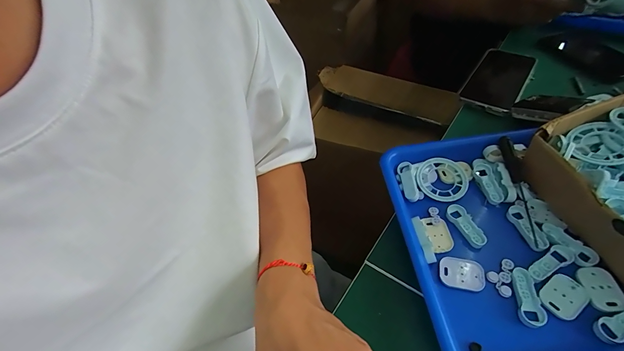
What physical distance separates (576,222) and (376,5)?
1240mm

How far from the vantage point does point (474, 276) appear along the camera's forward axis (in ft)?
0.973

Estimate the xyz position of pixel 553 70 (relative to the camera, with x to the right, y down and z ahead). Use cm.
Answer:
(39.3, -17.0, 49.9)

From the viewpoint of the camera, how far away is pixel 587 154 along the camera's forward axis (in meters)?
0.303

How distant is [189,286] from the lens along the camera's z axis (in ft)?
0.800

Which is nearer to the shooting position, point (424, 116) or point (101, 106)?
point (101, 106)

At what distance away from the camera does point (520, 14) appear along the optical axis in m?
0.585

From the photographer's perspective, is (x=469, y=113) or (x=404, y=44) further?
(x=404, y=44)

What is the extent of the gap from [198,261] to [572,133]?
0.379 m

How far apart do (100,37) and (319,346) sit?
8.64 inches

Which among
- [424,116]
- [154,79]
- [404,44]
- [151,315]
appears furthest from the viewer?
[404,44]

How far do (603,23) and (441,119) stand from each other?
0.995 feet

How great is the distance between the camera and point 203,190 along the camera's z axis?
22.3 centimetres

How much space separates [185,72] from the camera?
196 mm

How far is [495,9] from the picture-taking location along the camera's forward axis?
61.6 cm

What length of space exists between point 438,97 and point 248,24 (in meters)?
0.663

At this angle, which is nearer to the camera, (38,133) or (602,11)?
(38,133)

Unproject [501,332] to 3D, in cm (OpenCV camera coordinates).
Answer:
(16.3, 13.4, 26.4)

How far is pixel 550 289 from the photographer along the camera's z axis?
278 millimetres

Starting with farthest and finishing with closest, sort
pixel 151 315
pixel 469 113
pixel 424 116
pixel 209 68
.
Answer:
pixel 424 116, pixel 469 113, pixel 151 315, pixel 209 68

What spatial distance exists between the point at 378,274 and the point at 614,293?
0.202m

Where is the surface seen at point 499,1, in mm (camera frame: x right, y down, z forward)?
(364, -336, 596)

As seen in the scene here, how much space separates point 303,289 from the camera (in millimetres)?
235
